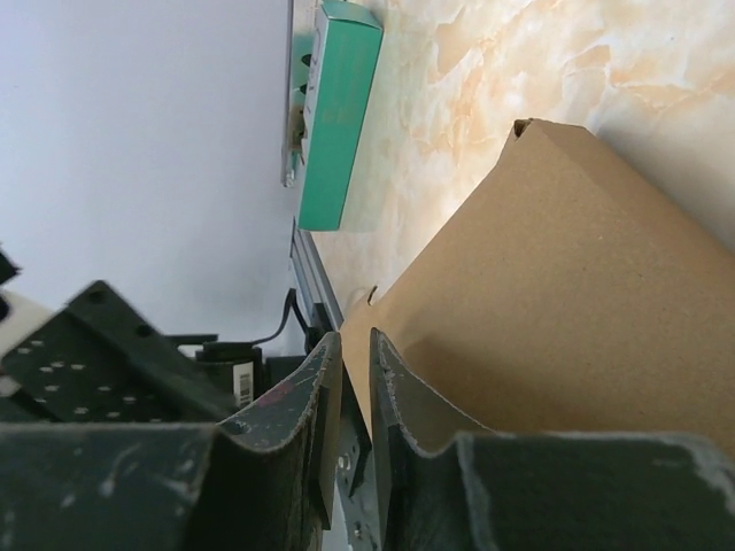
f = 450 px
Quick check: how far is the surface at (x=365, y=132) from the box at (x=574, y=288) (m)? A rough figure will do.

About 0.29 metres

Quick check: how far is the surface at (x=682, y=137) from the surface at (x=432, y=122) (m)? A rough figure will do.

About 0.15 metres

Quick check: how far is the surface at (x=330, y=161) from the surface at (x=98, y=122) (m)? A rough figure will do.

About 0.34 metres

Quick check: how far is the surface at (x=130, y=354) from the surface at (x=604, y=301) (m)? A rough figure will do.

About 0.21 metres

What's the z-distance of the box at (x=574, y=288) from the camera (m)? A rough figure will do.

About 0.10 metres

The surface at (x=130, y=354) and the surface at (x=330, y=161): which of them is farther from the lens?

The surface at (x=330, y=161)

